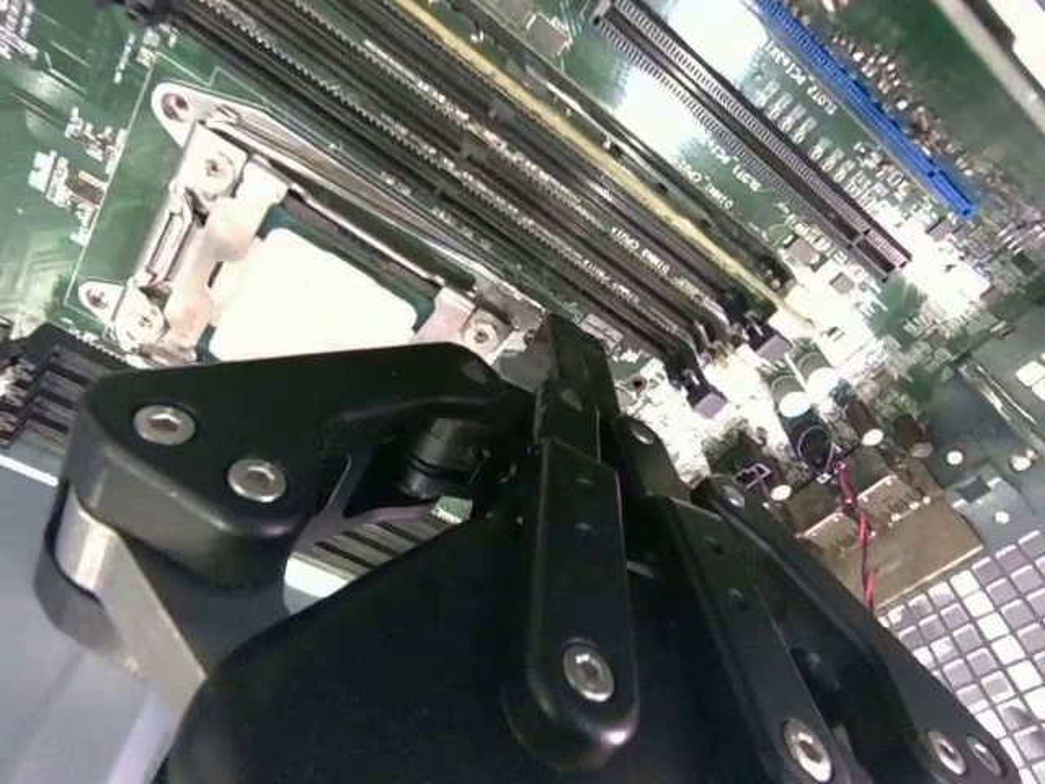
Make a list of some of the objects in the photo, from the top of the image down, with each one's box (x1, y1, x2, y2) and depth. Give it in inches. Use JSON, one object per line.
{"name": "green computer motherboard", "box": [0, 0, 1045, 475], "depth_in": 5.6}
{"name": "red and black wire", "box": [834, 461, 875, 612], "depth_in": 7.3}

